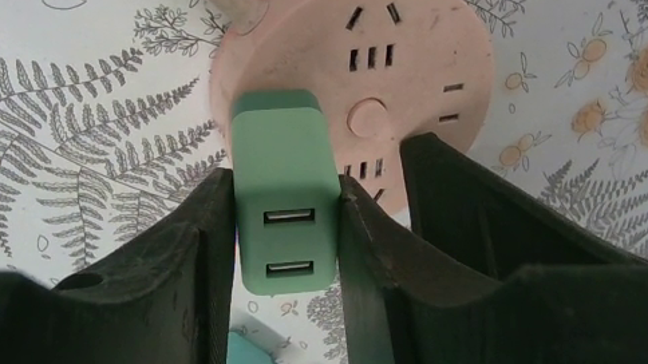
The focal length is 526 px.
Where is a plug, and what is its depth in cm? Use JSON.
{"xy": [282, 155], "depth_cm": 13.6}
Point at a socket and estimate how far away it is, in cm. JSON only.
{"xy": [372, 67], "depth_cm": 17.1}
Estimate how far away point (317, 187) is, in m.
0.130
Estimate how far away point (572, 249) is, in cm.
14.8
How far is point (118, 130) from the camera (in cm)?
19.1
